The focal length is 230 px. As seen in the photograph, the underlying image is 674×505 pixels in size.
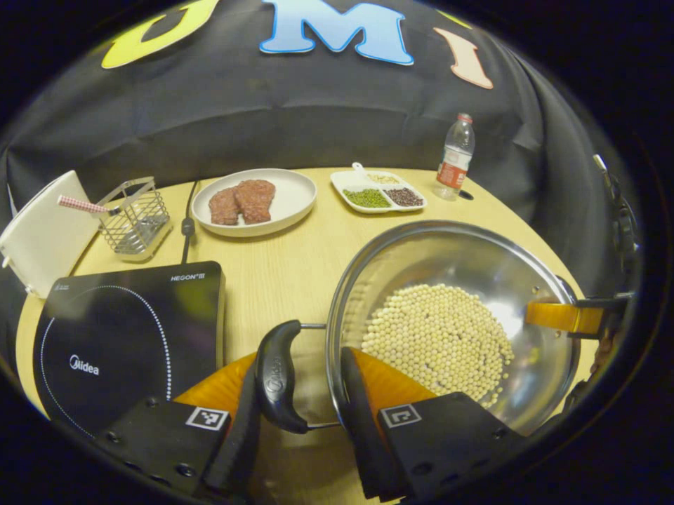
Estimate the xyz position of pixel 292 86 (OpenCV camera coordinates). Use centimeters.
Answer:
(-6.6, -36.2, 31.2)

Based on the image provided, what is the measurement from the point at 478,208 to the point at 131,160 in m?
0.79

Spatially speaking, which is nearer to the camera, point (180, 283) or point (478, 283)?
point (180, 283)

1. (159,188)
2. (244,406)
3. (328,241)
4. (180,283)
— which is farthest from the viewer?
(159,188)

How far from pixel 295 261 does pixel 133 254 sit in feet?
0.76

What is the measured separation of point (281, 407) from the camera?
8.2 cm

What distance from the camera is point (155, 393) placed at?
3.14 inches

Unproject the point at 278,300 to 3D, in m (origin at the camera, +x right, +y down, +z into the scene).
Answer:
(-0.057, 0.054, 0.211)

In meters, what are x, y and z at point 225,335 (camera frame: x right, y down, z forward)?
(-0.098, 0.087, 0.172)

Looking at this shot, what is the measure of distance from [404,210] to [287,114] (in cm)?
30.5

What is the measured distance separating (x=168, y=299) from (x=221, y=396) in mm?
110

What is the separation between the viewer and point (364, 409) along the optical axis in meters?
0.07

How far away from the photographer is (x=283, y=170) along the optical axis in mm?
364

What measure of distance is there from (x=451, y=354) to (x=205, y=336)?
0.21 m

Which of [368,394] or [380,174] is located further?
[380,174]

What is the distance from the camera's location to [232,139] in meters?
0.37

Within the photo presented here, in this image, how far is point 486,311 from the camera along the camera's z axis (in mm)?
213

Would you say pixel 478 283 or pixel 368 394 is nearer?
pixel 368 394

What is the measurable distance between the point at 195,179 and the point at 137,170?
0.16m

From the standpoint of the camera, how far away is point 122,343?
3.83 inches

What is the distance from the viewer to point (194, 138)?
1.095ft

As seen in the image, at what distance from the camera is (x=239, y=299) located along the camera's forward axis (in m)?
0.21

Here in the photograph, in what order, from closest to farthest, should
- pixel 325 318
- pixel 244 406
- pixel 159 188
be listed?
pixel 244 406 → pixel 325 318 → pixel 159 188
